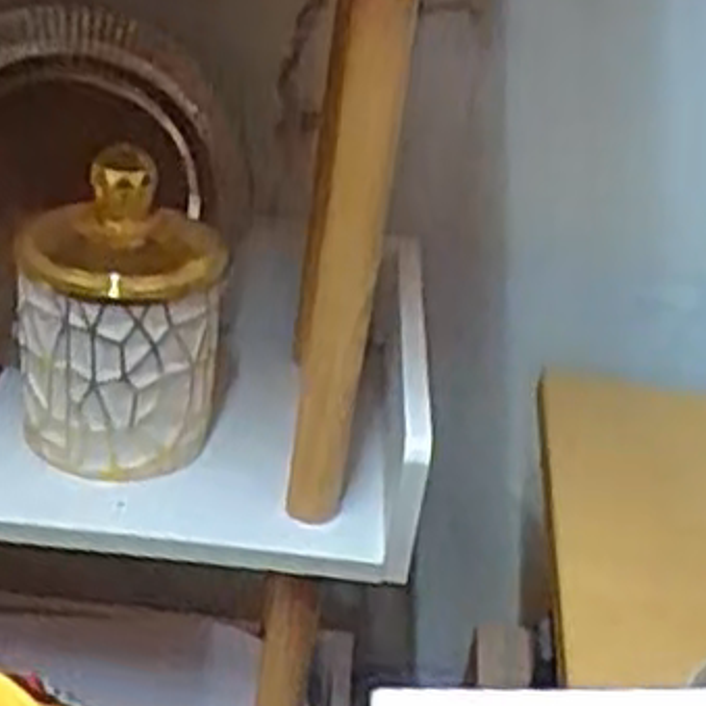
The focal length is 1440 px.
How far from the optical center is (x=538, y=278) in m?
1.17

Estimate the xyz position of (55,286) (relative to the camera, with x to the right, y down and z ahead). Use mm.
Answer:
(-148, -33, 716)

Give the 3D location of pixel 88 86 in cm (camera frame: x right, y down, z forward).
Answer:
(-16.9, -16.9, 93.3)

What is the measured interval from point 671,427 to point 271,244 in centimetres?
29.6

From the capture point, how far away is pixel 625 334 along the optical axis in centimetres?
109.2

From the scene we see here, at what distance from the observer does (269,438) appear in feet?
2.64

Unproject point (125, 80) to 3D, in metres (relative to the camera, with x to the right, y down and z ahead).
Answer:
(-0.148, -0.176, 0.953)

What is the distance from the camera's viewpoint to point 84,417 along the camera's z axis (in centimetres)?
73.8

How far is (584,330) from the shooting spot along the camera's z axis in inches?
43.94

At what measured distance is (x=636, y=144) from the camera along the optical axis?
1148mm

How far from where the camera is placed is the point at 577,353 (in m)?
1.12

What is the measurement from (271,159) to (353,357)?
0.966 ft

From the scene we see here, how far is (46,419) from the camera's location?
75.0 centimetres

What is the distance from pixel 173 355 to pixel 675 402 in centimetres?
31.4

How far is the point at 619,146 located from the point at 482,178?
0.11 m

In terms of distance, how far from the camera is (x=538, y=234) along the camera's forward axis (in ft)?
3.87

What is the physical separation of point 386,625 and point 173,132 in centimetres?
36.9

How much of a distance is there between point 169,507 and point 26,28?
0.39 metres
